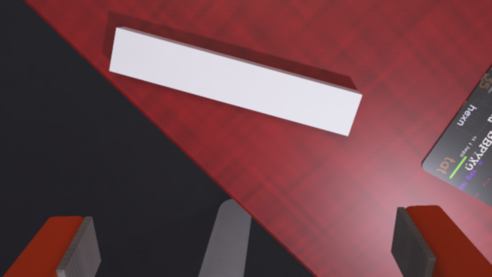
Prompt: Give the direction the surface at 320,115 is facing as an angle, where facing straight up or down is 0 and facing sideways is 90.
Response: 0°

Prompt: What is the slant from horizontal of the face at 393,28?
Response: 0°

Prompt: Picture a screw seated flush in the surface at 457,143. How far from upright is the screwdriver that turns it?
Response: 0°

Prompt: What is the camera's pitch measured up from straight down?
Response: 17°

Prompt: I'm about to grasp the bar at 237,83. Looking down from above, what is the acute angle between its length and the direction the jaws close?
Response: 16°

